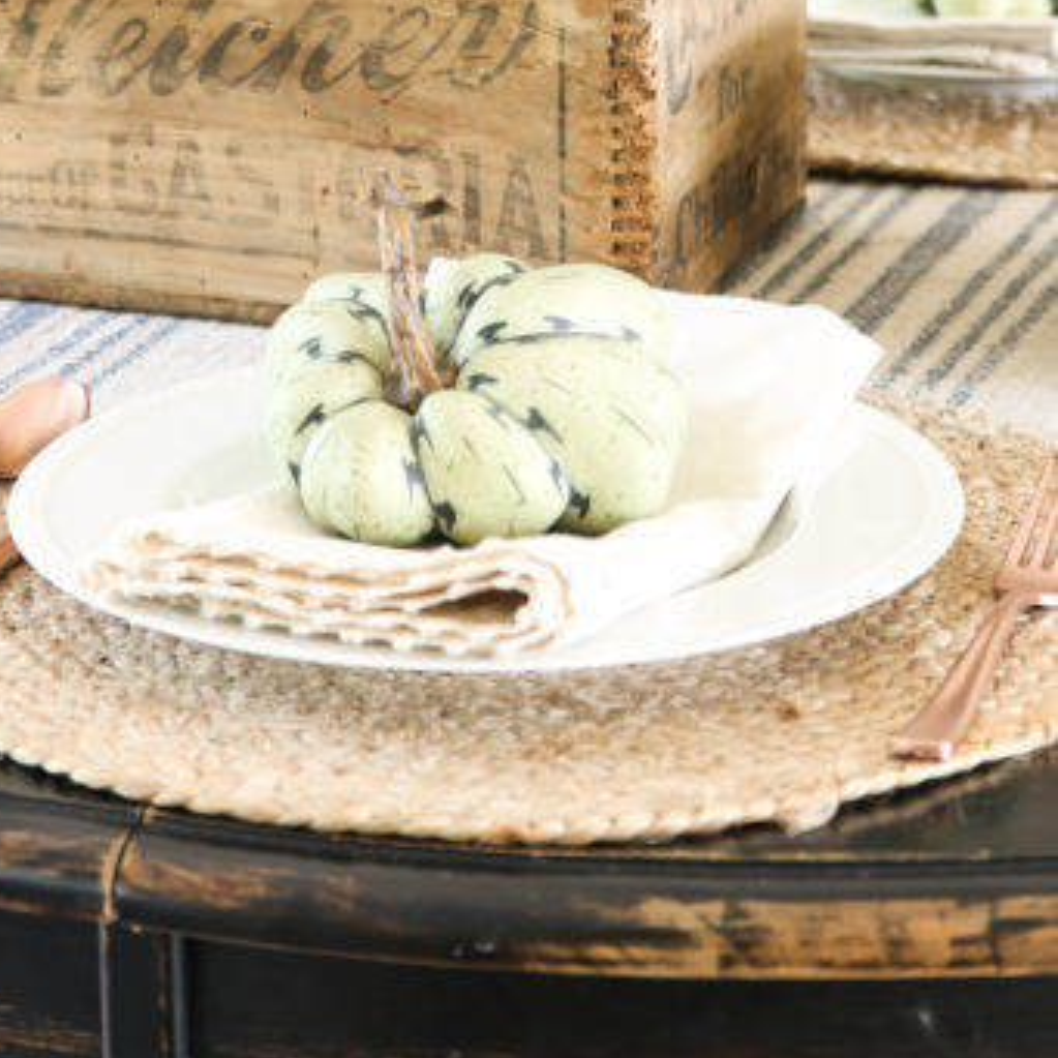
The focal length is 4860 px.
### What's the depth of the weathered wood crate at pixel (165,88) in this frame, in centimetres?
173.7

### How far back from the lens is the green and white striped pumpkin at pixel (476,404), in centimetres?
140.2

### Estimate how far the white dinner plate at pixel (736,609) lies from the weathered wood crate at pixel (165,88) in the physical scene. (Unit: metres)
0.409

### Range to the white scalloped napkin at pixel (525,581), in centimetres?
136.1

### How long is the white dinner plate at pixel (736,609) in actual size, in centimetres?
27.9

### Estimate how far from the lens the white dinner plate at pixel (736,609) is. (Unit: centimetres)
138.7

